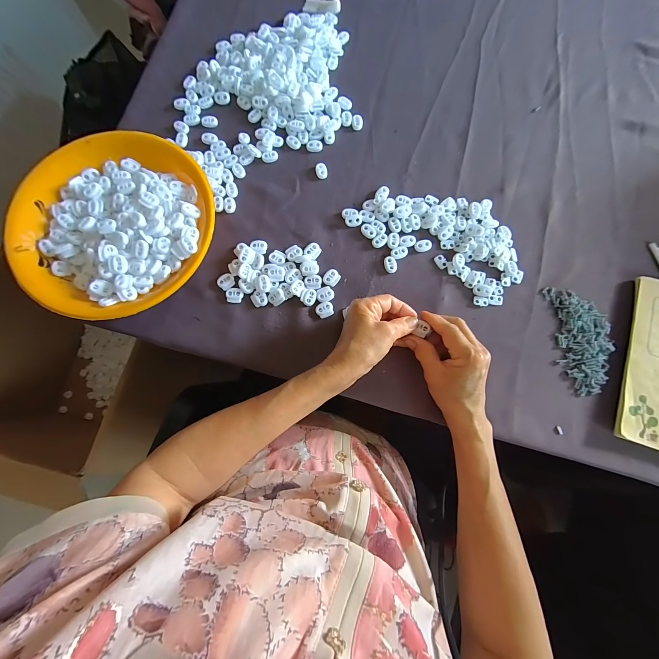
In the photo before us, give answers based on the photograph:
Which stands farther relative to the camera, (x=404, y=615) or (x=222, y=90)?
(x=222, y=90)

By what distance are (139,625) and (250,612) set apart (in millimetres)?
56

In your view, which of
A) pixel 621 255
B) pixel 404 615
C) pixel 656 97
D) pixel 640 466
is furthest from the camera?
pixel 656 97

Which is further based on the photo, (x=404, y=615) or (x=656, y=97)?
(x=656, y=97)

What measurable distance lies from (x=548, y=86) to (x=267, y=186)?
45.9 centimetres

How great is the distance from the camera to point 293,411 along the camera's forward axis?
0.938 feet

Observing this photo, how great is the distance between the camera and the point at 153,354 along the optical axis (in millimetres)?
619

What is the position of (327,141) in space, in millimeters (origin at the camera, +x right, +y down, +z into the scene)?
(-3, -272, 414)

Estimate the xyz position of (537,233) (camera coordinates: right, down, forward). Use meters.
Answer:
(0.284, -0.131, 0.392)

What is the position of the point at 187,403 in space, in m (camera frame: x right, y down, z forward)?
(-0.190, 0.099, 0.382)

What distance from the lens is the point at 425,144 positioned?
0.417 metres

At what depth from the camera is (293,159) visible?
1.347ft

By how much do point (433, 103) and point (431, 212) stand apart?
0.187m

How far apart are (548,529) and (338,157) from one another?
90.4 cm

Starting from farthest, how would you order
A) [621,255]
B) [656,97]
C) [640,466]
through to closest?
1. [656,97]
2. [621,255]
3. [640,466]

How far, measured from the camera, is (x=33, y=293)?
1.096 feet

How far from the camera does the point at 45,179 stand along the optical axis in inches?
14.79

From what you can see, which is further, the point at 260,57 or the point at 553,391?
the point at 260,57

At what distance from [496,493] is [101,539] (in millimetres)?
342

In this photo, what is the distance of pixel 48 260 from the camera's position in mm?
359

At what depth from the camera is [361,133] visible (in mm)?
419

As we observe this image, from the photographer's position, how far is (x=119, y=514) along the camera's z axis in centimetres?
21.0

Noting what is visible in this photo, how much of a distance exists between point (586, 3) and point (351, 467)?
82.7cm
